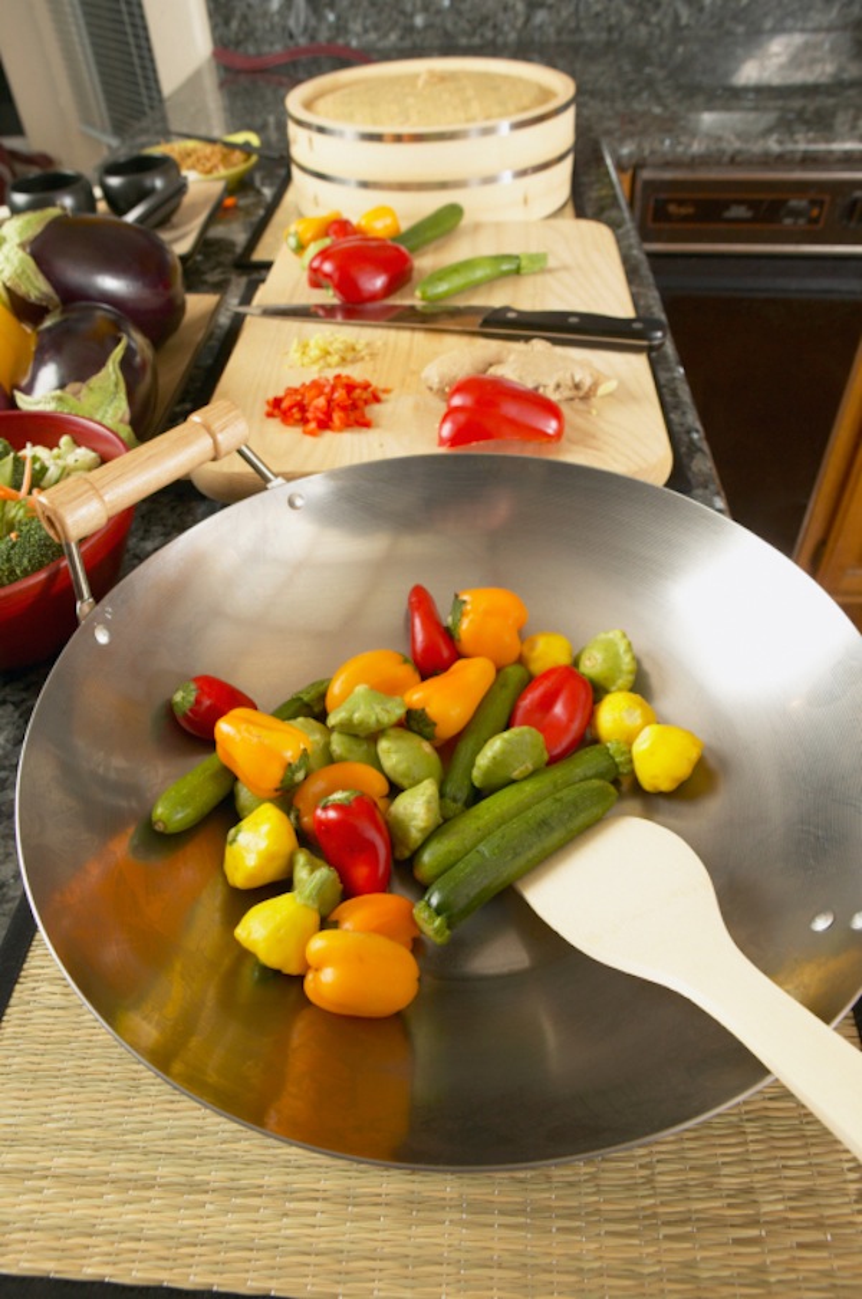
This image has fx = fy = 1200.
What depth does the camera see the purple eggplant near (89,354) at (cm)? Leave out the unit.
73.8
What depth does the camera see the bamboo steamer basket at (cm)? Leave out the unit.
98.8
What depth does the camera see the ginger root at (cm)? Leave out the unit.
80.3
